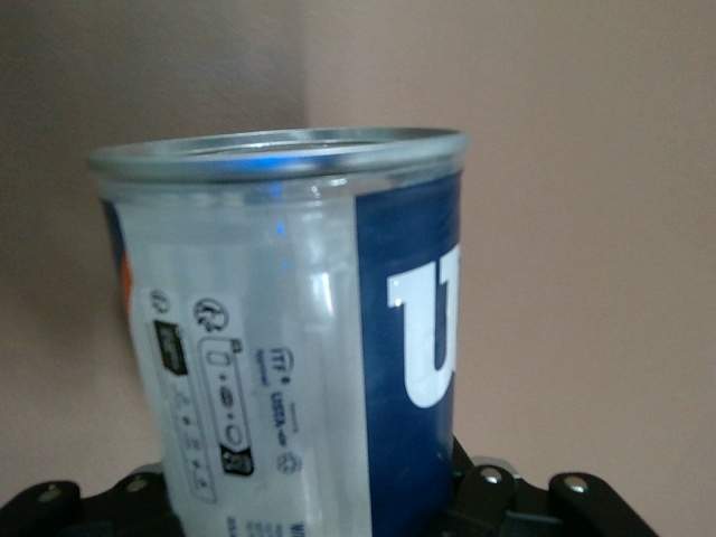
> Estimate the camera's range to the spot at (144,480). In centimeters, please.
About 11.0 cm
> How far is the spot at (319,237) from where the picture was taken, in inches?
About 2.9 in
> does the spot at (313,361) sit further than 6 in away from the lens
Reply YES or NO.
NO
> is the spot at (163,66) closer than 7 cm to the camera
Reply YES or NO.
NO
